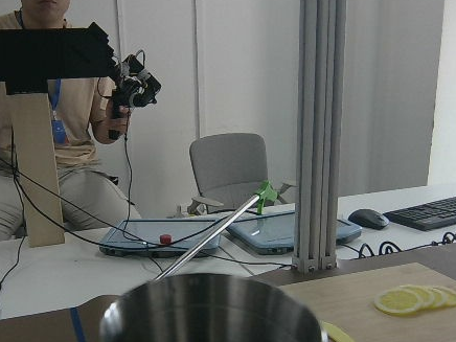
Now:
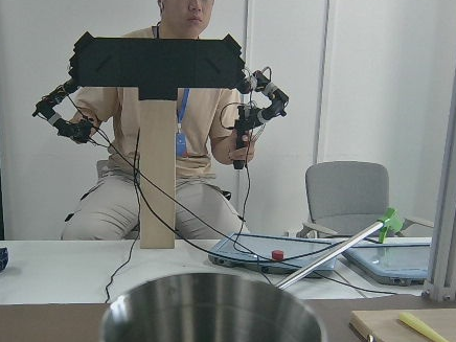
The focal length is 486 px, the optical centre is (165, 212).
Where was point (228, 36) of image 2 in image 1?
[93, 24]
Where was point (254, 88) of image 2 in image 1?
[127, 74]
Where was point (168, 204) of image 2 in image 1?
[52, 200]
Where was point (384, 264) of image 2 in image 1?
[263, 234]
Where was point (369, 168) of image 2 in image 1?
[247, 139]
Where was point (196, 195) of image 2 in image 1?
[82, 183]
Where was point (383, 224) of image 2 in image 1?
[259, 196]
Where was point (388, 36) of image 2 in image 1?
[253, 9]
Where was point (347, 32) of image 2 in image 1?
[215, 7]
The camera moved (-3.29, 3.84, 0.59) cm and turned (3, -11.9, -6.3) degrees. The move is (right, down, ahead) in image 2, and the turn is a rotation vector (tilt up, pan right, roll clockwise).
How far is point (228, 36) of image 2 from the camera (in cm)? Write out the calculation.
Same point in image 1: (93, 24)
Lens distortion: small
Corrected for the turn = (93, 24) rotated by (-3, 11.9, 6.3) degrees = (214, 52)
Disparity in y = 52 - 36 = 16 px
Pixels from centre = 52 - 212 = -160 px
Depth = (focal length · move down - pixels from centre · move ahead) / disparity = (486 · 3.84 - (-160) · 0.59) / 16 = (1866.24 - (-94.4)) / 16 = 1960.64 / 16 = 122.5 cm
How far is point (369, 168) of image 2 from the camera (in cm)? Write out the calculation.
Same point in image 1: (247, 139)
Lens distortion: small
Corrected for the turn = (247, 139) rotated by (-3, 11.9, 6.3) degrees = (362, 177)
Disparity in y = 177 - 168 = 9 px, too small to triangulate
Estimated depth ≈ 226.4 cm
